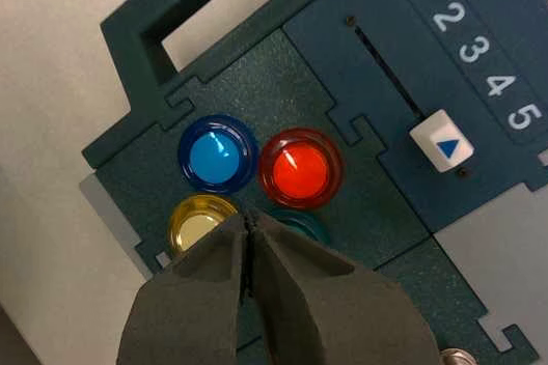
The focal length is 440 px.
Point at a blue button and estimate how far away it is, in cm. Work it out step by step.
Position in the image: (214, 157)
Opposite edges: (197, 139), (233, 175)
Apparent size = sqrt((233 - 197)^2 + (175 - 139)^2) = 51 px
Real size: about 2.0 cm
Distance = focal length * real size / apparent size = 440 * 2.0 / 51 = 17.3 cm
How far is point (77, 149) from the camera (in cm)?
28.7
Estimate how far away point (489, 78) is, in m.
0.160
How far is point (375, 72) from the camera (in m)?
0.167
